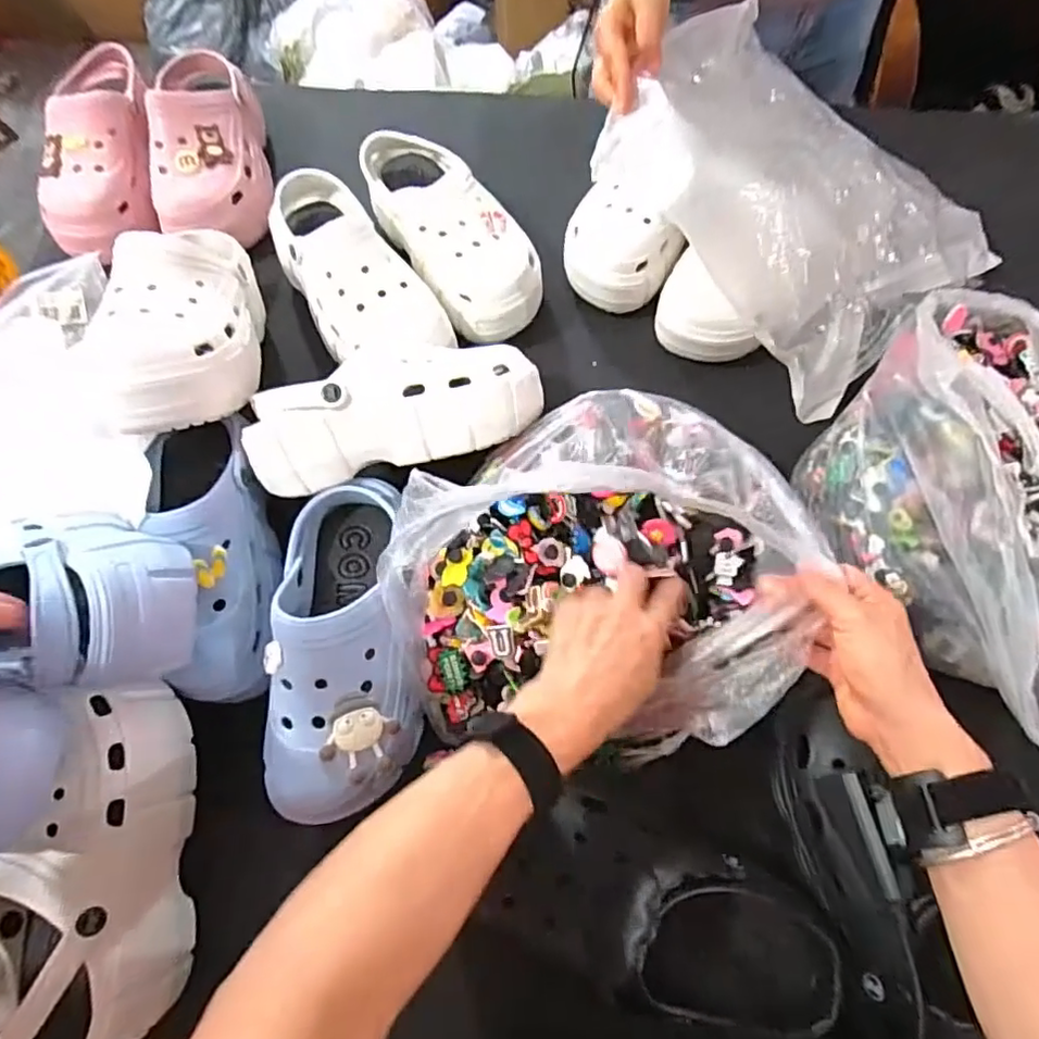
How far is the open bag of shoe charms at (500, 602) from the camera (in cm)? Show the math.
Edge pixels: (378, 562), (835, 562)
Physical span ≈ 33.6 cm
Span in pixels = 835 − 378 = 457 px
Focal length ≈ 650 px
Distance = focal length × physical span ÷ span in pixels = 650 × 33.6 ÷ 457 = 47.8 cm
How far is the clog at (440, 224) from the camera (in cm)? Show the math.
Edge pixels: (375, 131), (521, 331)
Physical span ≈ 25.0 cm
Span in pixels = √((521 − 375)² + (331 − 131)²) = 248 px
Distance = focal length × physical span ÷ span in pixels = 650 × 25.0 ÷ 248 = 65.5 cm
